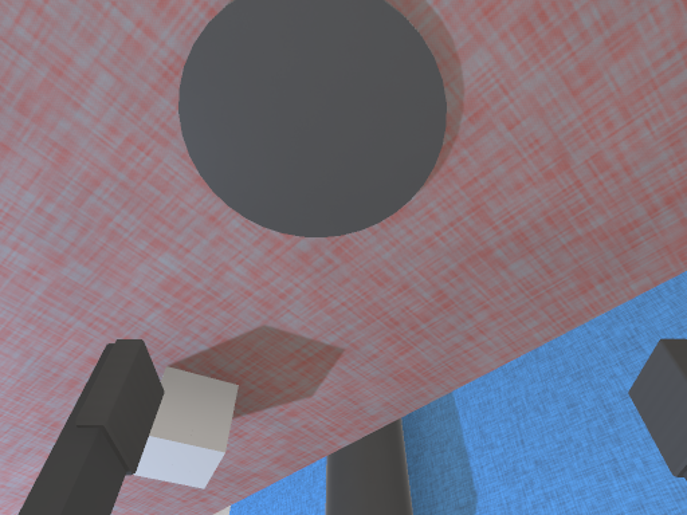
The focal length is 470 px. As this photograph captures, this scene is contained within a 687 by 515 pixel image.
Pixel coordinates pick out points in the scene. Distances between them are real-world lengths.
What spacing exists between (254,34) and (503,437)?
44.7cm

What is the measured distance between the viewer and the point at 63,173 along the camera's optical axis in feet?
0.61

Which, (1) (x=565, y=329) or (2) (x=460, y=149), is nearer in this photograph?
(2) (x=460, y=149)

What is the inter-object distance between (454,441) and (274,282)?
374 millimetres

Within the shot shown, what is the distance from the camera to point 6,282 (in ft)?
0.72

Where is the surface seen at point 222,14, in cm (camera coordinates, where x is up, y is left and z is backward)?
(7.6, 3.8, -14.8)

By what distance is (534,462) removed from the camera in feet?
1.43

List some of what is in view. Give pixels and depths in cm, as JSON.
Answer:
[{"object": "coaster", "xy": [313, 113], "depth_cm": 16.8}, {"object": "cube", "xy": [188, 429], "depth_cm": 23.7}]

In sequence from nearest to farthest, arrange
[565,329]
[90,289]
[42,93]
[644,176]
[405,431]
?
[42,93] → [644,176] → [90,289] → [565,329] → [405,431]

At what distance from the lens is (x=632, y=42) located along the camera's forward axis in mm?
158

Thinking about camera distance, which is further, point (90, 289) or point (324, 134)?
point (90, 289)

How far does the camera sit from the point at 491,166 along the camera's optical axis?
0.610 ft

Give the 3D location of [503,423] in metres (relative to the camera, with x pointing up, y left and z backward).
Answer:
(-0.168, -0.162, -0.480)

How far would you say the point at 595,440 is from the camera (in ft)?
1.34

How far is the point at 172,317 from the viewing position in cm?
23.5

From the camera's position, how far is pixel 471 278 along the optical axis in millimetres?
221

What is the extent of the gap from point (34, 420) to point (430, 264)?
0.26m

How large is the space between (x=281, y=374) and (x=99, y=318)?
97mm
